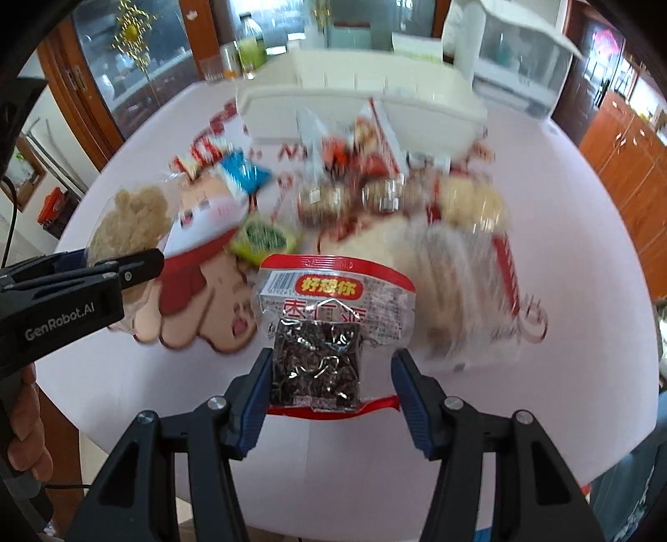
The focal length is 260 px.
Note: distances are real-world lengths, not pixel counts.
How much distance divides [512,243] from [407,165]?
144 millimetres

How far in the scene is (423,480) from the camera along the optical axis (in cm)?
13.9

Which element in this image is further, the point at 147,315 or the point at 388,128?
the point at 388,128

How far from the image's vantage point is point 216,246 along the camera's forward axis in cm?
22.8

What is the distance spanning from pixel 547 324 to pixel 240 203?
0.34 meters

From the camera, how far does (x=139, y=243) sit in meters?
0.12

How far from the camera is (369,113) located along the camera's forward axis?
0.21 meters

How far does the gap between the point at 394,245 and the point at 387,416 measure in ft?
0.42

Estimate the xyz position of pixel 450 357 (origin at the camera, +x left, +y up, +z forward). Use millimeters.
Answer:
(-78, -48, 155)

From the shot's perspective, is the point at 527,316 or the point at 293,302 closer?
the point at 293,302

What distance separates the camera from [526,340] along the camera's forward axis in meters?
0.18

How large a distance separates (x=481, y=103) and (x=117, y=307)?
0.38m

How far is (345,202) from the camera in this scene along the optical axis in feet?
0.67

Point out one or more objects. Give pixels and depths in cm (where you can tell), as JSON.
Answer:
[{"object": "cartoon-figure mat", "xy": [200, 300], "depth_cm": 20.4}, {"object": "white appliance", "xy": [513, 63]}, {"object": "blue packet", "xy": [246, 171], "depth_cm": 24.6}, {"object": "green packet", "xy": [263, 242], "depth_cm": 20.6}, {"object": "glass", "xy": [230, 61]}]

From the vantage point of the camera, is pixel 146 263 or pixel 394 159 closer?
pixel 146 263

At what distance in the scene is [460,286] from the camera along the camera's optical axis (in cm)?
15.6

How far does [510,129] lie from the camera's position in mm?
347

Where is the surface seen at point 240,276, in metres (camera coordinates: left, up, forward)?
(0.082, 0.009, 0.213)
